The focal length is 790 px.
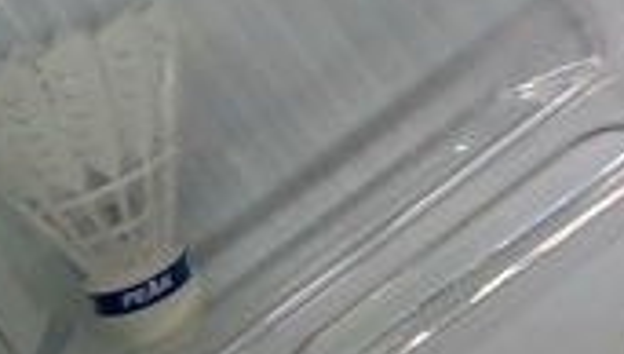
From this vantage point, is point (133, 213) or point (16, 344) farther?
point (16, 344)

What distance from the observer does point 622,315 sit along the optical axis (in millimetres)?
225

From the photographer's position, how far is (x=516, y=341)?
0.724ft

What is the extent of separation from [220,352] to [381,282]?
1.82 inches

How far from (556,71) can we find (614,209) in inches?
1.58

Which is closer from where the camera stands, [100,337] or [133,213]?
[133,213]

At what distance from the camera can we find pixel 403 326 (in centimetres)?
21.6

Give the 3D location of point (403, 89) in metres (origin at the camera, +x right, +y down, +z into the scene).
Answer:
(0.023, -0.023, 0.215)

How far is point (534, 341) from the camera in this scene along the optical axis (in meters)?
0.221

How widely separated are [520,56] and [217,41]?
0.263ft

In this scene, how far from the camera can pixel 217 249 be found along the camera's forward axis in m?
0.208

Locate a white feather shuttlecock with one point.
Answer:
(96, 166)

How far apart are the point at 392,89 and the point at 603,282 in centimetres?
7.7

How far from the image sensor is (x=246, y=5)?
20.8 cm

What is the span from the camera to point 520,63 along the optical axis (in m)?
0.220

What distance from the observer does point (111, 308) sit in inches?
6.80

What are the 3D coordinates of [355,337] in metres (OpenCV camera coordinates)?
(0.011, 0.043, 0.214)

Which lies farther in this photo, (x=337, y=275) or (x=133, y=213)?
(x=337, y=275)
